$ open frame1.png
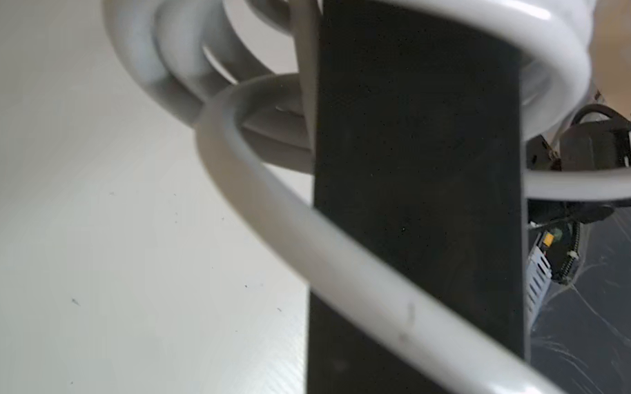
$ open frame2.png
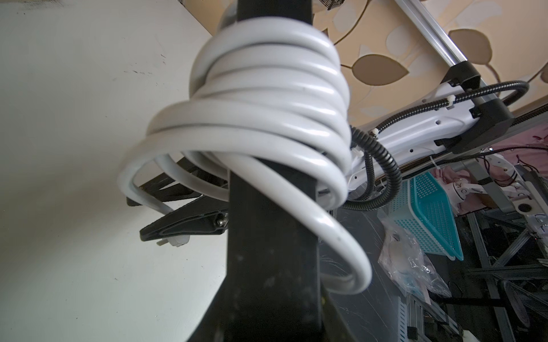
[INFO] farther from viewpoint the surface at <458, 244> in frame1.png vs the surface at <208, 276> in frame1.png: The surface at <208, 276> in frame1.png
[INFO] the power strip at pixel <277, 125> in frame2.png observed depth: 2.4 inches
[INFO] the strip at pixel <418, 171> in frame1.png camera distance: 2.7 inches
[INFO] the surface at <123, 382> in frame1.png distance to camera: 13.0 inches
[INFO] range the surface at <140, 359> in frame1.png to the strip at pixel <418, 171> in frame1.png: 12.2 inches
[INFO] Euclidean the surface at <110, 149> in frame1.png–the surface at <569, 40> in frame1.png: 13.4 inches
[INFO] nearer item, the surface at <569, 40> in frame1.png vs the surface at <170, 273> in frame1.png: The surface at <569, 40> in frame1.png
